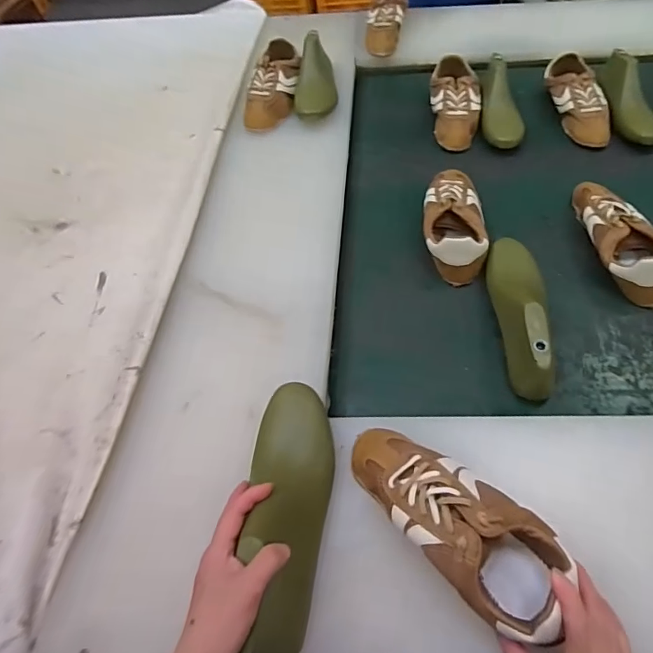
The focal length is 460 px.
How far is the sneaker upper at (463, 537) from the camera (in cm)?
43.3
